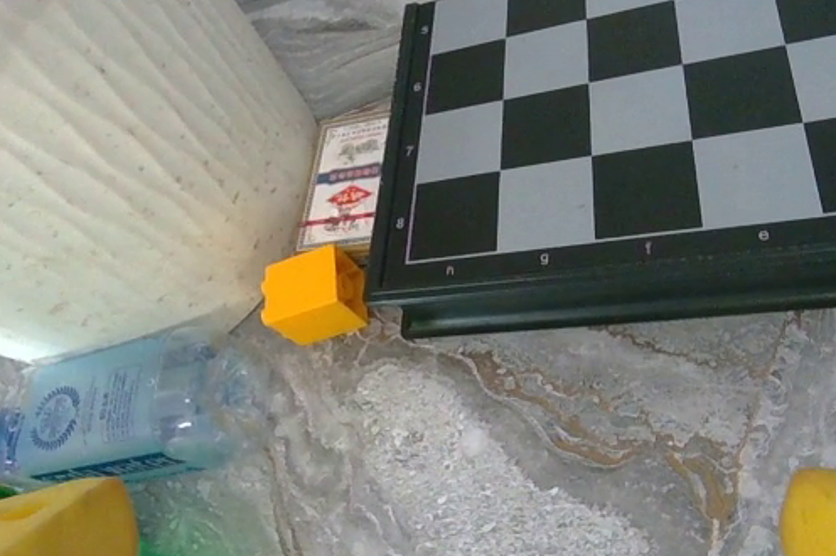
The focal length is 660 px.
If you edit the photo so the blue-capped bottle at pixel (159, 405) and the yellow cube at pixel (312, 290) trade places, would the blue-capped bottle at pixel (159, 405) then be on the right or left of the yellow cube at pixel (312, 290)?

Right

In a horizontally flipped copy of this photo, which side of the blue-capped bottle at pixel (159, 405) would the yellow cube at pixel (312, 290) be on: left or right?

Left

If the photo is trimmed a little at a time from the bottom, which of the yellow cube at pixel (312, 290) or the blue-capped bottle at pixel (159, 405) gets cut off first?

The blue-capped bottle

